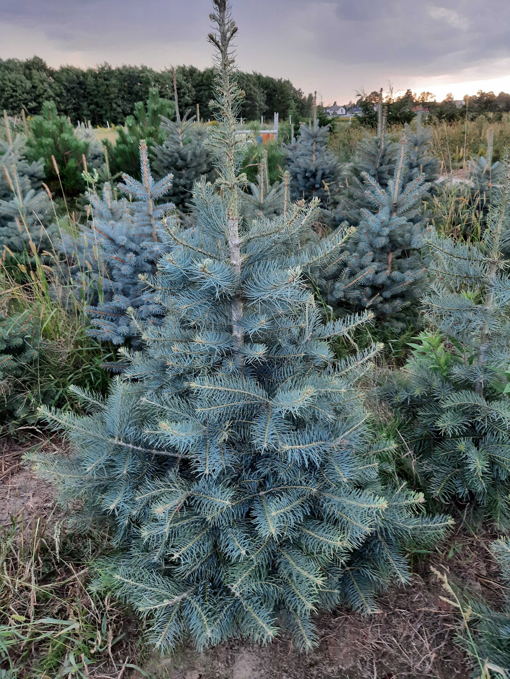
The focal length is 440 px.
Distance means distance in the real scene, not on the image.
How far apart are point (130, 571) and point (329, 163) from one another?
483 centimetres

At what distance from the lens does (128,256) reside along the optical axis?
307cm

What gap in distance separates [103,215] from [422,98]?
867 cm

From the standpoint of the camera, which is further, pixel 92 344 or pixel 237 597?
pixel 92 344

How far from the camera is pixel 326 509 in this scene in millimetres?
1726

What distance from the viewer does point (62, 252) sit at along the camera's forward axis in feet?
12.0

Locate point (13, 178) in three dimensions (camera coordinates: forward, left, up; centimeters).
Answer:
(406, 222, 149)

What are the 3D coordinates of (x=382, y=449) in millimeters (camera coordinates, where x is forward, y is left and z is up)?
(1959, -567, -492)

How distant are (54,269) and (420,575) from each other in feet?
11.2

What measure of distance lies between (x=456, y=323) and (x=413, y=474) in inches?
32.6

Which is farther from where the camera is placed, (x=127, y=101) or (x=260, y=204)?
(x=127, y=101)

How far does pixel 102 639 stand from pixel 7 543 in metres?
0.66

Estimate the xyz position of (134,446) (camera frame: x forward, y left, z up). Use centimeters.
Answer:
(181, 50, -44)

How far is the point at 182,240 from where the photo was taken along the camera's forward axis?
1552 mm

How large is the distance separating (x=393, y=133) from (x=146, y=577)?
8637 mm

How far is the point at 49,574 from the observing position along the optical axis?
1964 mm

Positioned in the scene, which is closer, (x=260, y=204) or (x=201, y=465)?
(x=201, y=465)

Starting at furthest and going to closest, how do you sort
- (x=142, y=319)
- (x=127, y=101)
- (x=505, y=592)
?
(x=127, y=101)
(x=142, y=319)
(x=505, y=592)

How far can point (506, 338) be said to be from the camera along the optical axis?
89.0 inches

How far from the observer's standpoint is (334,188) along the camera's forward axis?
523 cm

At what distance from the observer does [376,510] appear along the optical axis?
1.77m

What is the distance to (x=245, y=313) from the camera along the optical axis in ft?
5.82

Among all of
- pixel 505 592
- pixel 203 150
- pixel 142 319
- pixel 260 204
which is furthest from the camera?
pixel 203 150
